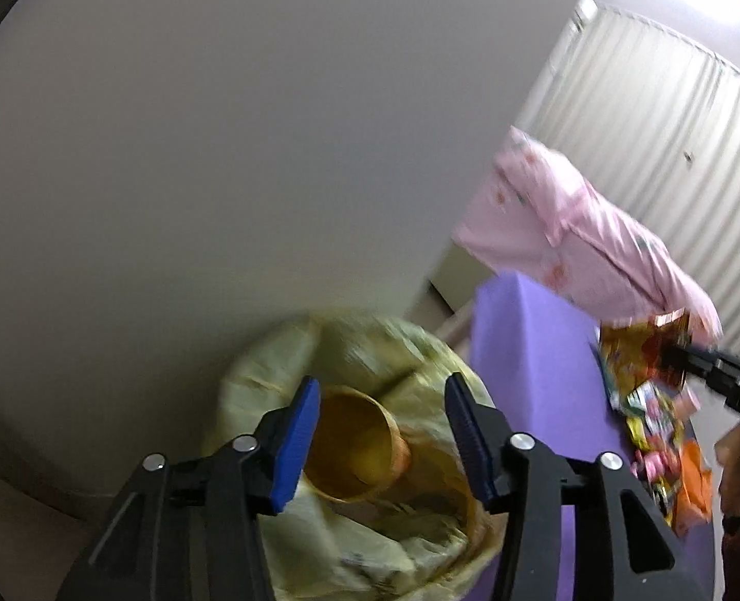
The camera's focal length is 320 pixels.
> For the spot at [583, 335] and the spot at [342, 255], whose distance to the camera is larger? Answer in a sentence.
The spot at [583, 335] sits farther back.
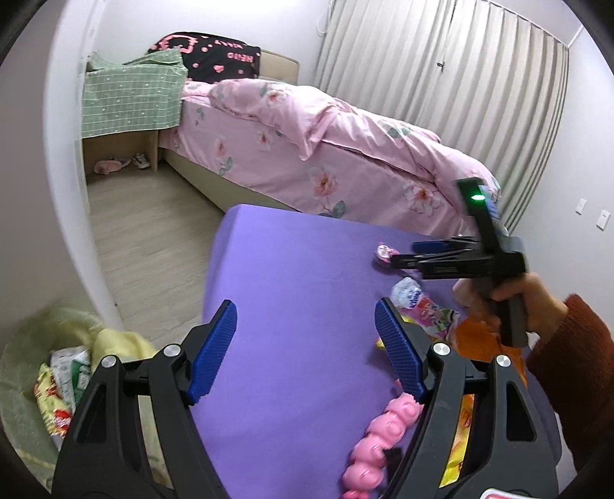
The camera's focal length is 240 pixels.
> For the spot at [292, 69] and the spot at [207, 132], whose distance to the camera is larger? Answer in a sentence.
The spot at [292, 69] sits farther back.
